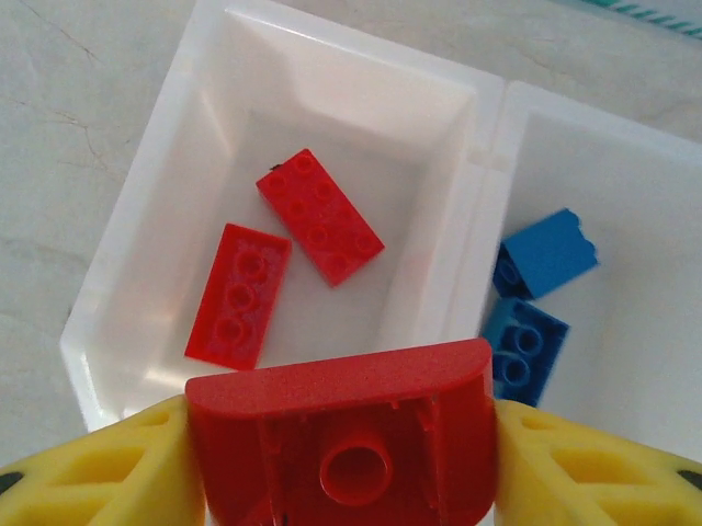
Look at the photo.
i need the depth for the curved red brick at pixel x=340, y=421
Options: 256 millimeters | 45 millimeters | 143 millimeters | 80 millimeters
80 millimeters
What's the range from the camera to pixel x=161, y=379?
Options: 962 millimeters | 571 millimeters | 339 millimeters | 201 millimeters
201 millimeters
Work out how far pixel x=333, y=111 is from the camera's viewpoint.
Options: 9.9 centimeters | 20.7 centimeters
20.7 centimeters
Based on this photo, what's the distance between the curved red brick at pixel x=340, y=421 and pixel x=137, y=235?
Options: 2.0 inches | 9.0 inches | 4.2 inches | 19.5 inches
4.2 inches
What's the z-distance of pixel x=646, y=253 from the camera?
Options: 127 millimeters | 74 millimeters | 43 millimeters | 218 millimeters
218 millimeters
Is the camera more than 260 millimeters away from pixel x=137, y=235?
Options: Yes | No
No
